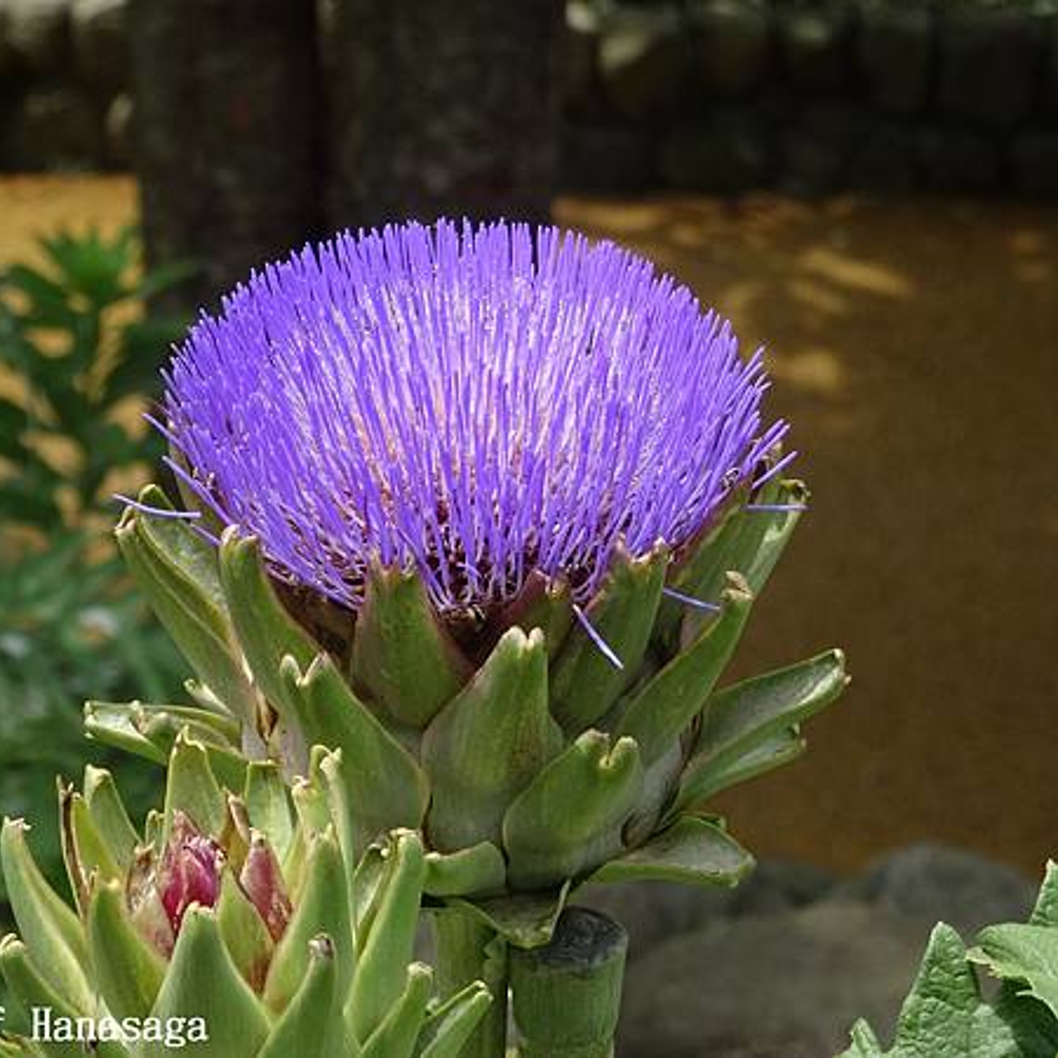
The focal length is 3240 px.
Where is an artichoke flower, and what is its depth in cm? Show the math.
Pixel: (476, 553)
Edges: (250, 285), (737, 878)
Size in the image = √((737 - 250)² + (878 - 285)²) = 767 px
Real size ≈ 15.5 cm
Distance from the camera = focal length × real size / size in the image = 3240 × 15.5 / 767 = 65.5 cm
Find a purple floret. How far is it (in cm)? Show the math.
Pixel: (461, 410)
Edges: (165, 419), (781, 424)
Size in the image = √((781 - 165)² + (424 - 419)²) = 616 px
Real size ≈ 12.5 cm
Distance from the camera = focal length × real size / size in the image = 3240 × 12.5 / 616 = 65.7 cm
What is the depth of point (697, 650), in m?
0.65
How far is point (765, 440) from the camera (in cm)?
66.7
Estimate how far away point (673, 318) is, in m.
0.67
